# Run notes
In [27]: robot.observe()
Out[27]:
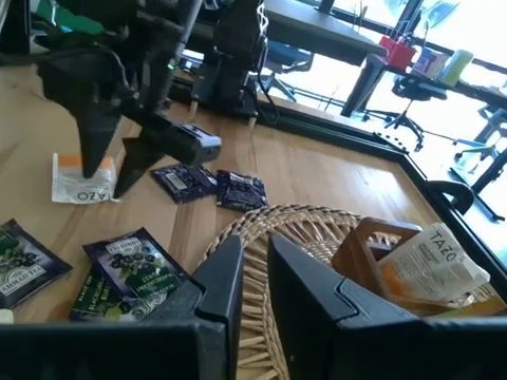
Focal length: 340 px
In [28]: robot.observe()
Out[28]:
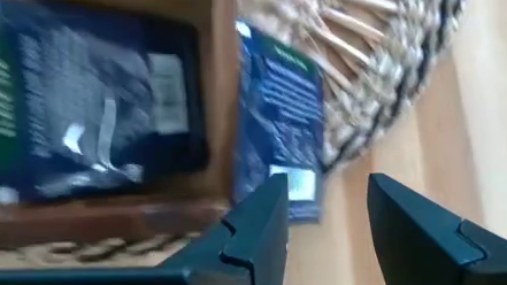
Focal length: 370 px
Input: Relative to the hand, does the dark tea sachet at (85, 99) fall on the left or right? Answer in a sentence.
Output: The dark tea sachet at (85, 99) is positioned to the gripper's left.
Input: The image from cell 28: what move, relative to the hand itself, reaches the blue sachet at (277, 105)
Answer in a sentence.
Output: The move that takes the tool tip to the blue sachet at (277, 105), in its own frame, is 1.9 centimetres to the left, 1.0 centimetres up and 4.9 centimetres forward.
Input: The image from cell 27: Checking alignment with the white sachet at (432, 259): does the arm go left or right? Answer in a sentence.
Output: Compared with the jaws, the white sachet at (432, 259) is off to the right.
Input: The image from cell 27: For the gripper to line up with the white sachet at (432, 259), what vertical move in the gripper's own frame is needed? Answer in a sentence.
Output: The up/down move of the end effector in its own frame that lines it up with the white sachet at (432, 259) is 11.2 centimetres down.
